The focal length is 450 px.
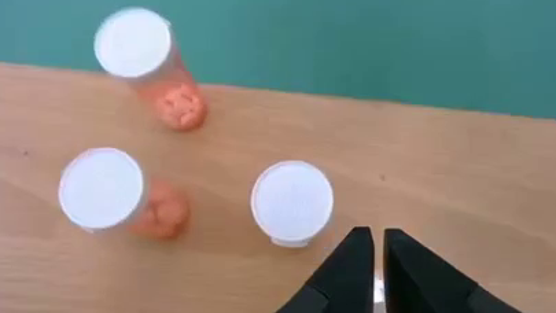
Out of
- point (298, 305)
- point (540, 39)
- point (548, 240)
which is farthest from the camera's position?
point (540, 39)

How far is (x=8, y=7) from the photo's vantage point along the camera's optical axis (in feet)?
1.357

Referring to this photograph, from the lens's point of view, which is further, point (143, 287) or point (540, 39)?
point (540, 39)

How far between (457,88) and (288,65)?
14.5 centimetres

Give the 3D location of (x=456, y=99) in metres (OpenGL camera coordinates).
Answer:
(0.151, 0.048, -0.360)

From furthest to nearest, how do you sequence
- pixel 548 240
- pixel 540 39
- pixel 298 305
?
pixel 540 39, pixel 548 240, pixel 298 305

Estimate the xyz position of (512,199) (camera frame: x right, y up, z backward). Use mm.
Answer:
(109, -20, -193)

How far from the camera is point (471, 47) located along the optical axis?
14.67 inches

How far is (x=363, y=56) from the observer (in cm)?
37.8

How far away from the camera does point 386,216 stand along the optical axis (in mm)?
196

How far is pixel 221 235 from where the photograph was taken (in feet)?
0.657

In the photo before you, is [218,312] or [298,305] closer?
[298,305]

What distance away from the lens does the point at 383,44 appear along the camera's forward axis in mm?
380

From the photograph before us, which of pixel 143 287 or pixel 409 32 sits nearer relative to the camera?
pixel 143 287

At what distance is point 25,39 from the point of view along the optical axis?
40.3 cm

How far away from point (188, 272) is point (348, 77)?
23.3 centimetres

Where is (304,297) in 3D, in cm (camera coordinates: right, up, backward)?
(0.4, -2.2, -6.9)

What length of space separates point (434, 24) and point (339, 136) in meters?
0.232

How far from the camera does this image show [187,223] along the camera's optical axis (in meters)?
0.203

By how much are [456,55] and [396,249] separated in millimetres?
331

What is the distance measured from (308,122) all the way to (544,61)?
275 millimetres

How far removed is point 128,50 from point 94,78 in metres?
0.078

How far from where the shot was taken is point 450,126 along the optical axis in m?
0.205
